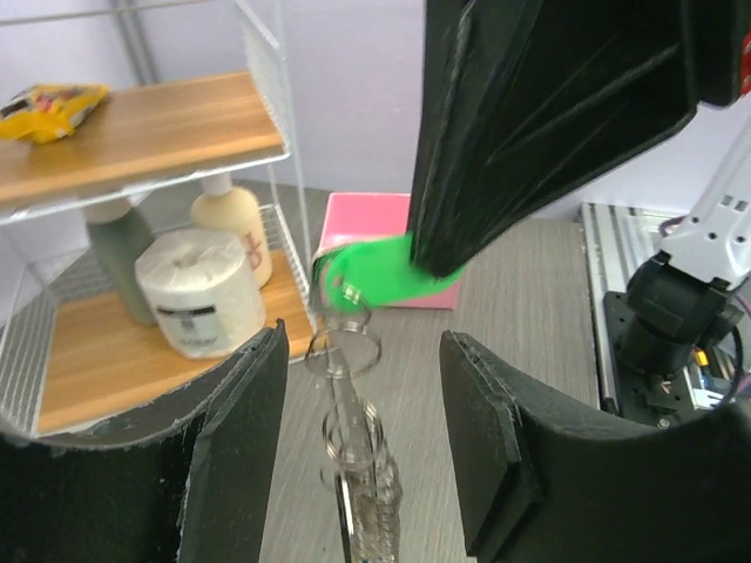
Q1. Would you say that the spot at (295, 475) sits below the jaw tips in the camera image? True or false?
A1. True

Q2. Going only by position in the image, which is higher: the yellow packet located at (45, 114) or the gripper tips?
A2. The yellow packet located at (45, 114)

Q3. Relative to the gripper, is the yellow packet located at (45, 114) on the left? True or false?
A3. True

